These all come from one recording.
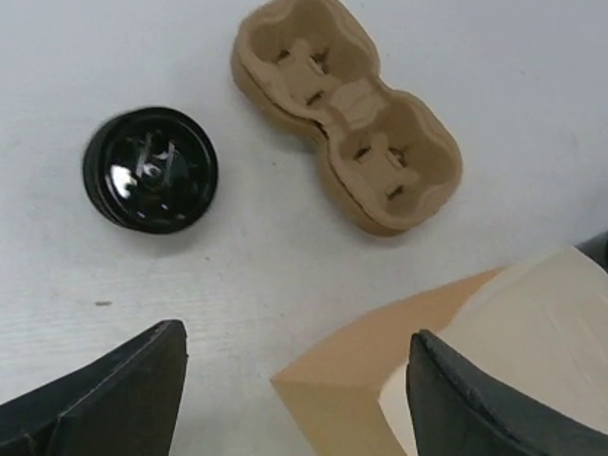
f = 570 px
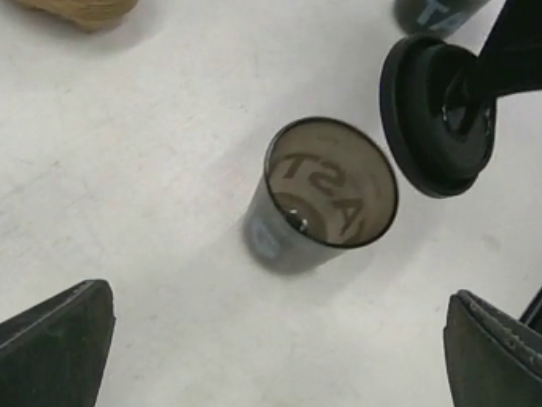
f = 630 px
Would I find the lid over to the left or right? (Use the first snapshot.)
left

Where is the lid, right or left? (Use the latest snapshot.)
right

